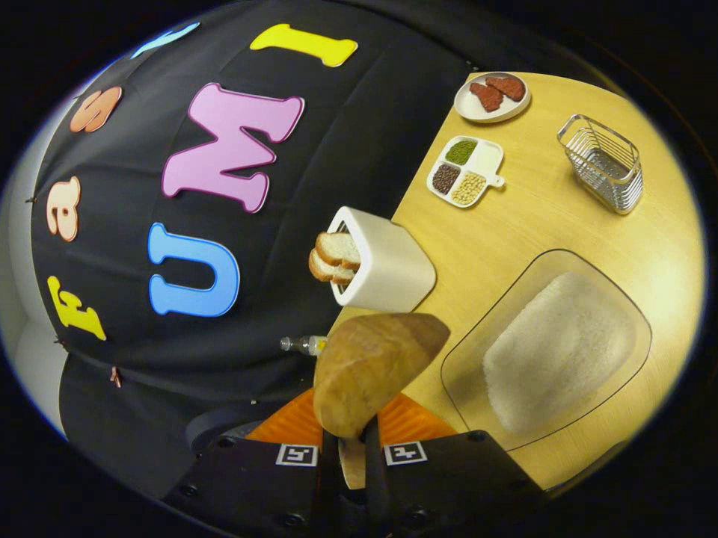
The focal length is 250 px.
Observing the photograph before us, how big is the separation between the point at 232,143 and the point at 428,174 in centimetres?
48.4

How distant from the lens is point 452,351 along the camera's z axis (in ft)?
1.211

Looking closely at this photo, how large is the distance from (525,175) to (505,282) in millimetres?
199

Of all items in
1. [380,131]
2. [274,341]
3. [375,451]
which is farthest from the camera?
[274,341]

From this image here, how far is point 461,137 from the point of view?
15.45 inches

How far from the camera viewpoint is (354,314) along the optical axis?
702mm

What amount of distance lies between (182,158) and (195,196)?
0.131m

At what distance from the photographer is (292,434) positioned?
7.4 cm

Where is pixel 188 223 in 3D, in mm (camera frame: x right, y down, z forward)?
(-461, -145, 521)

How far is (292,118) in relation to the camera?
46.6 cm

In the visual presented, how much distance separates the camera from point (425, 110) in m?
0.543

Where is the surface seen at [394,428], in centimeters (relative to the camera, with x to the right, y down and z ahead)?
(1.6, 7.7, 8.0)

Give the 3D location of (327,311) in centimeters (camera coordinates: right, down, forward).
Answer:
(-10.6, 16.8, 80.7)

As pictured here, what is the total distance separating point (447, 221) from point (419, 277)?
14.0 cm

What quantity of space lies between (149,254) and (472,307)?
0.831m

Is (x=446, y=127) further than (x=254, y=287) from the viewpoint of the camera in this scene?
No

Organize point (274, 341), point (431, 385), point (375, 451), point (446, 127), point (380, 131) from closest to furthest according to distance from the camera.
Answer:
point (375, 451)
point (431, 385)
point (446, 127)
point (380, 131)
point (274, 341)

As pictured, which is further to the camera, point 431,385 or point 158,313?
point 158,313

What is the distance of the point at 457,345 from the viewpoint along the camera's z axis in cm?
36.4

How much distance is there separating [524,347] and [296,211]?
0.598 m

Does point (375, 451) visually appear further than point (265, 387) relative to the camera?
No

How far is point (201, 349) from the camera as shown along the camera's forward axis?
0.707 metres

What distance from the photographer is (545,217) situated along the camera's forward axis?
259 millimetres
